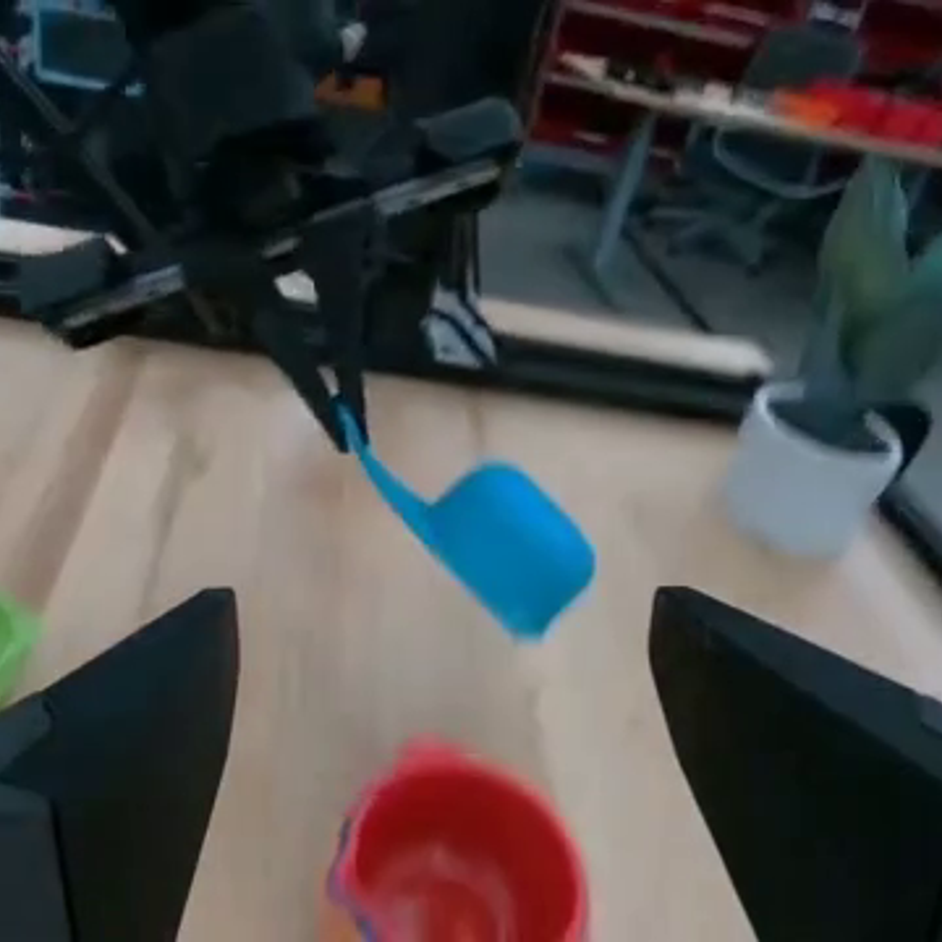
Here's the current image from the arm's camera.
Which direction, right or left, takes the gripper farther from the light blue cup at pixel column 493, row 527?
left
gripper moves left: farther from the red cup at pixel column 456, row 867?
Yes.
